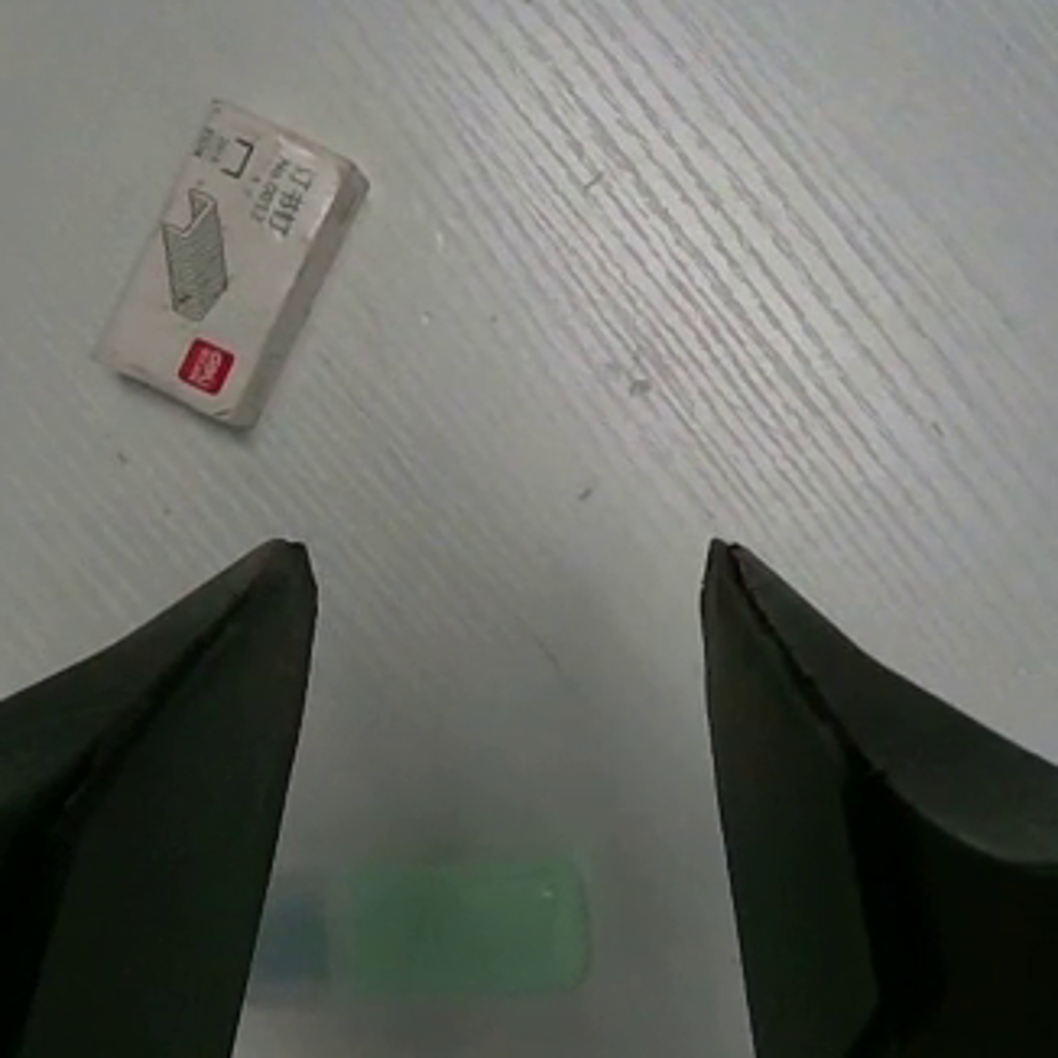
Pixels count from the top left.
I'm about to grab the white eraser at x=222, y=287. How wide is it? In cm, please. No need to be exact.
approximately 3 cm

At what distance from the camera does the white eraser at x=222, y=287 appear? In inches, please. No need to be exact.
approximately 9 in

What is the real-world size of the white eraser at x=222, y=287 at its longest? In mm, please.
approximately 52 mm

